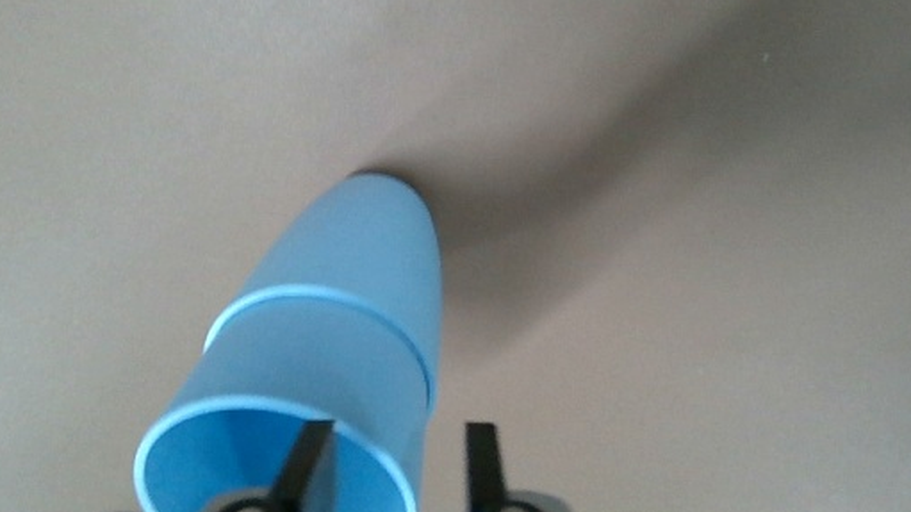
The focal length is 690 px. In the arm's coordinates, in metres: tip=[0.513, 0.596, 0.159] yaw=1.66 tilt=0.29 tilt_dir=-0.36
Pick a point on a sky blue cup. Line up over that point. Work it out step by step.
Sky blue cup: pixel (327, 334)
Spot straight below the gripper: (410, 433)
Error right in the picture ≈ -0.025 m
Error up in the picture ≈ 0.017 m
Picture right, in the arm's axes = (cos(yaw), sin(yaw)) = (cos(1.66), sin(1.66)) = (-0.089, 0.996)
Picture up, in the arm's axes = (-sin(yaw), cos(yaw)) = (-0.996, -0.089)
Move = error right × picture right + error up × picture up = -0.025 × (-0.089, 0.996) + 0.017 × (-0.996, -0.089) = (-0.015, -0.026) m
Goal = tip + move = (0.513, 0.596) + (-0.015, -0.026) = (0.498, 0.570) m
Length of the move = √((-0.015)² + (-0.026)²) = 0.030 m
Lined up already (within 0.02 m)? 0.030 ≥ 0.02, so no
